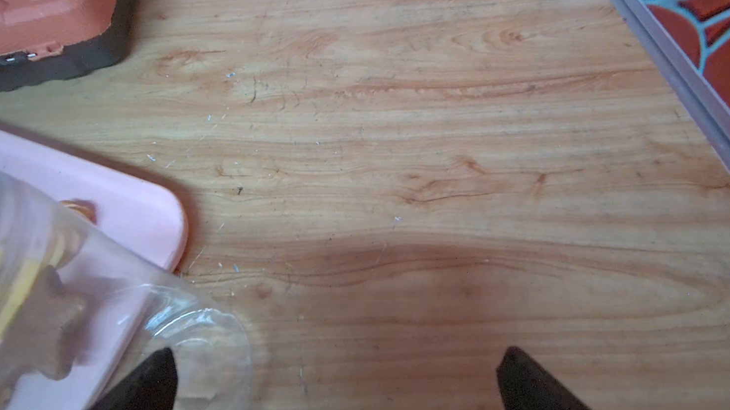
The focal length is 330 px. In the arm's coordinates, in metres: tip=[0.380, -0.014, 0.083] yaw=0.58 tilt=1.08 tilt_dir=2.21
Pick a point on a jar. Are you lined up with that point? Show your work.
Jar: at (78, 295)
Going straight down, the gripper lands at: (354, 390)
Error right in the picture ≈ -0.135 m
Error up in the picture ≈ 0.036 m
Picture right, in the arm's axes = (cos(yaw), sin(yaw)) = (cos(0.58), sin(0.58)) = (0.836, 0.548)
Picture up, in the arm's axes = (-sin(yaw), cos(yaw)) = (-0.548, 0.836)
Move = error right × picture right + error up × picture up = -0.135 × (0.836, 0.548) + 0.036 × (-0.548, 0.836) = (-0.133, -0.044) m
Target = tip + move = (0.380, -0.014) + (-0.133, -0.044) = (0.247, -0.058) m
Distance to move = √((-0.133)² + (-0.044)²) = 0.140 m
Lined up (within 0.02 m)? 0.140 ≥ 0.02, so no
